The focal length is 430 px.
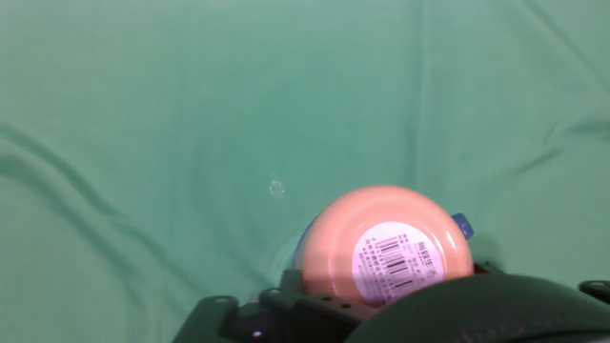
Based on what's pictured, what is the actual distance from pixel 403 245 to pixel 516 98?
19.9 centimetres

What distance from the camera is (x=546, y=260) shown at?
0.996 feet

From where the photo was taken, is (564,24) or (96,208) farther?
(564,24)

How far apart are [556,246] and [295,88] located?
216 millimetres

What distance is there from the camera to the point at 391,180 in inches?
12.03

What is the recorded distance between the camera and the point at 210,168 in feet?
0.991

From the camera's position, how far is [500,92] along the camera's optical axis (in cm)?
31.7

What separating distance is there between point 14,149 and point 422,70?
0.293 metres

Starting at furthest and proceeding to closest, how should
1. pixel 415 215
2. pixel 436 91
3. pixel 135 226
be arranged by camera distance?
1. pixel 436 91
2. pixel 135 226
3. pixel 415 215

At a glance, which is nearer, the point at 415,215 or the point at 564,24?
the point at 415,215

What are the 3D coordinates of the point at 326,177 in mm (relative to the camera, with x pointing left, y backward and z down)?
(-11, -304, 3)

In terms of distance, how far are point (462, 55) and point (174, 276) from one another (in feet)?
0.848

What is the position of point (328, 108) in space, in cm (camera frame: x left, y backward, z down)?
(-1.3, -31.1, -4.7)

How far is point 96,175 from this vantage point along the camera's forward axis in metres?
0.298

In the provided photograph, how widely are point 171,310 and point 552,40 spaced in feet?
1.099

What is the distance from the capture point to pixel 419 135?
12.23 inches

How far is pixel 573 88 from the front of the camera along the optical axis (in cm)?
31.9

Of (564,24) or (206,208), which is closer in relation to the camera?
(206,208)

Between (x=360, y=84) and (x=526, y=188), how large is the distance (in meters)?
0.140

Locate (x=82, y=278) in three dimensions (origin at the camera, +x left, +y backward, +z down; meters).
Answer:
(0.152, -0.288, 0.070)

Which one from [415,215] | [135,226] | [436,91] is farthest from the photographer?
[436,91]

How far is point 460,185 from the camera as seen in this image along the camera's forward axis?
0.307 metres

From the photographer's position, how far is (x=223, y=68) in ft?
1.025
